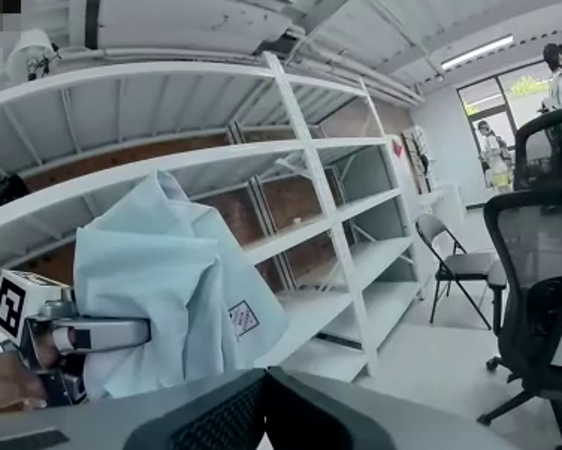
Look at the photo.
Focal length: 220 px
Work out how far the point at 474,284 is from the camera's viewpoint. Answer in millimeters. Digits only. 1651
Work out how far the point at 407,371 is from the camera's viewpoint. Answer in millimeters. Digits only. 1087
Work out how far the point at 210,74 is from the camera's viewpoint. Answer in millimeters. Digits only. 886
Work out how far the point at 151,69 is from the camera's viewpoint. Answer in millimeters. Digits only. 713
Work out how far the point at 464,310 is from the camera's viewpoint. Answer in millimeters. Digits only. 1406
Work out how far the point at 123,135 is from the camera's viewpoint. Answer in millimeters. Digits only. 1051
